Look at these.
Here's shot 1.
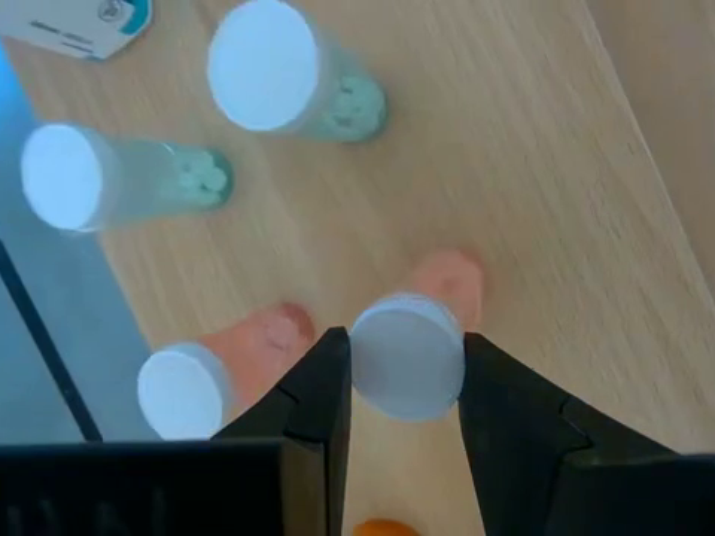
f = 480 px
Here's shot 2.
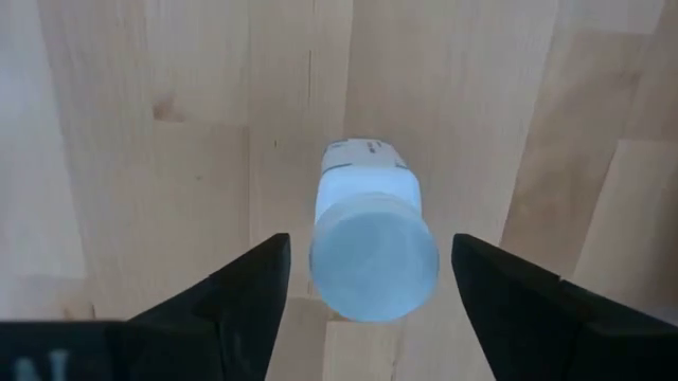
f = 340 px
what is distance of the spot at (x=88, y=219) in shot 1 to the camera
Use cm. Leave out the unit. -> 12.3
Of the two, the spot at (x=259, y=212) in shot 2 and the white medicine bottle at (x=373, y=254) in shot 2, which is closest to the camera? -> white medicine bottle at (x=373, y=254) in shot 2
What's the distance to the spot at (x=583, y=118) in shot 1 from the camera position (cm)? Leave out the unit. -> 13.9
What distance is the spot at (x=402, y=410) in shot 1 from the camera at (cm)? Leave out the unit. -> 10.0
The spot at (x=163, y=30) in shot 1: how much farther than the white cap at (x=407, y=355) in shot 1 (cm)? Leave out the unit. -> 7.9
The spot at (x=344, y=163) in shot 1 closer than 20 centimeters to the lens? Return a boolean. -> true
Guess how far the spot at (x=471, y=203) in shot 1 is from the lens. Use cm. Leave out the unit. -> 15.3
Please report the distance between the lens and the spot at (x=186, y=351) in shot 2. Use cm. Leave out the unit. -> 4.6
